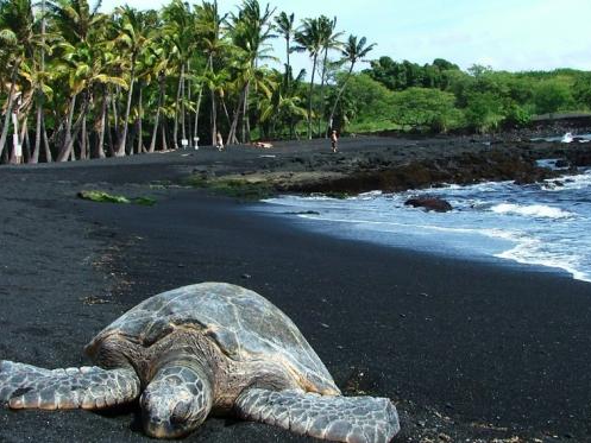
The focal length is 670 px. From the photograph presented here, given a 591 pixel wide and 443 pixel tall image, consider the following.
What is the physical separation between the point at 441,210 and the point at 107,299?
10885 millimetres

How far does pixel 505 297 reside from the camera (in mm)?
6247

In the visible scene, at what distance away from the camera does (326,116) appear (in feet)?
229

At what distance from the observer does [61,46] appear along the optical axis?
3614 centimetres

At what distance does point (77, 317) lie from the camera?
4716 mm

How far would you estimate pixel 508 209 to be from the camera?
14954 millimetres

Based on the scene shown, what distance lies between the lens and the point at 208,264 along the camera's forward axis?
753 cm

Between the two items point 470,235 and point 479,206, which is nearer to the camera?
point 470,235

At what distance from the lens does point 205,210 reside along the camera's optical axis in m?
15.1

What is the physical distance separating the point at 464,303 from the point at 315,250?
3.57m

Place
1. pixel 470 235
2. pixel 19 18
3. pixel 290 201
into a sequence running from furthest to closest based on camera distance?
pixel 19 18
pixel 290 201
pixel 470 235

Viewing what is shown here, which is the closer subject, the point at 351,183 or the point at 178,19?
the point at 351,183

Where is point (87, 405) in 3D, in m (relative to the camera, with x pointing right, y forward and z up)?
(-0.94, 3.04, -0.83)

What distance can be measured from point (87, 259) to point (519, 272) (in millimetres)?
4803

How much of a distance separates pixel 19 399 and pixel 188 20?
44.5 m

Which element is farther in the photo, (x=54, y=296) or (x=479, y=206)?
(x=479, y=206)

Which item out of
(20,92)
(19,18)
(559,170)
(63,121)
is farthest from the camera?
(63,121)

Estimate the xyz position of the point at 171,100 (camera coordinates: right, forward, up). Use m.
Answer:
(-9.60, 52.32, 9.44)

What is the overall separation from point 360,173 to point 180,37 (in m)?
23.6

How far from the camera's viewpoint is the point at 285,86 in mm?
58108

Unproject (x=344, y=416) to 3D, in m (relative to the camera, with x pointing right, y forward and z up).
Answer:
(0.22, 2.99, -0.88)

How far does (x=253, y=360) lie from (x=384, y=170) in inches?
826

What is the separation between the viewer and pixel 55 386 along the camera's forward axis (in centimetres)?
306
